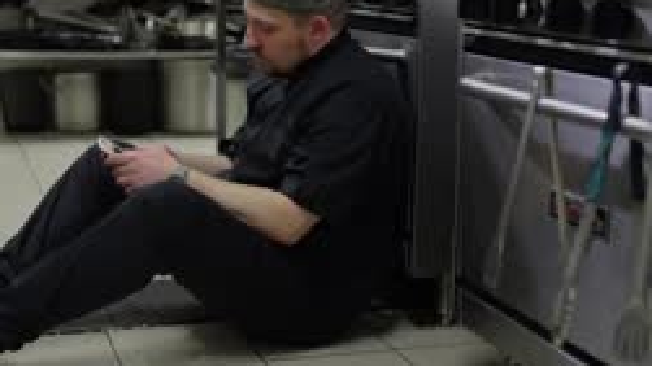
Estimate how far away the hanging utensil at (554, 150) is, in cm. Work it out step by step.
Edge pixels: (545, 69), (564, 253)
Physical size: about 31.2 cm
Size in pixels = sqrt((564 - 545)^2 + (253 - 69)^2) = 185 px
Focal length: about 1100 px
Distance = focal length * physical size / size in pixels = 1100 * 31.2 / 185 = 185.5 cm
